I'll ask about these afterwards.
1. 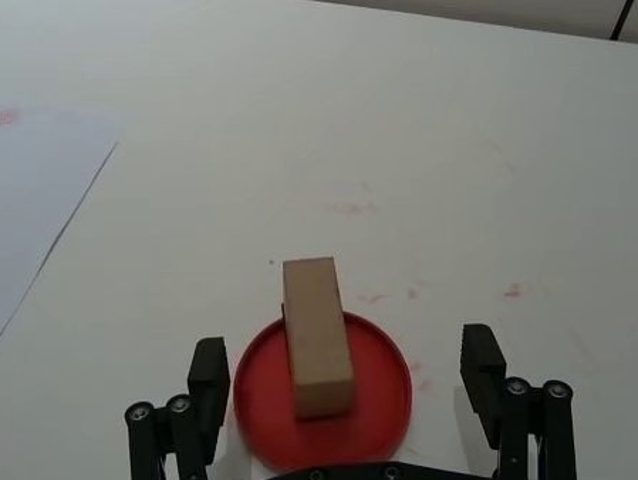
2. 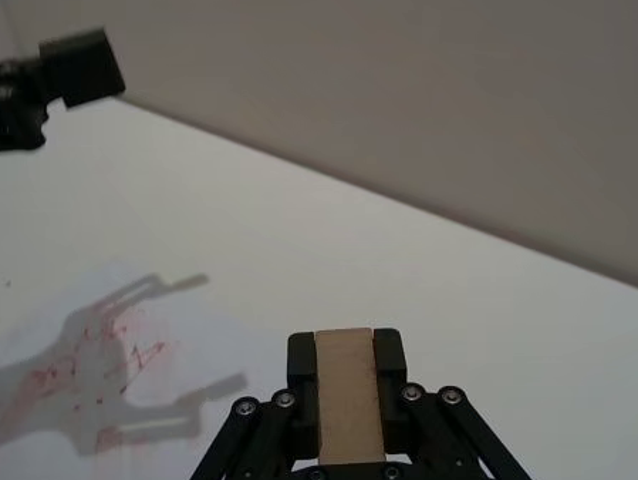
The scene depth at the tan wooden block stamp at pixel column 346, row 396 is 0.150 metres.
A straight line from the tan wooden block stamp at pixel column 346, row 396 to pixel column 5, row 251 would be 0.320 metres long.
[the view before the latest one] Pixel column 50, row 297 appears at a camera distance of 0.244 metres.
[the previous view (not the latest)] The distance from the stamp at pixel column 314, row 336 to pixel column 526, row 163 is 0.172 metres.
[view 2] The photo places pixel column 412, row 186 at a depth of 0.385 metres.
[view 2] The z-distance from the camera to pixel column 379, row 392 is 0.149 metres.
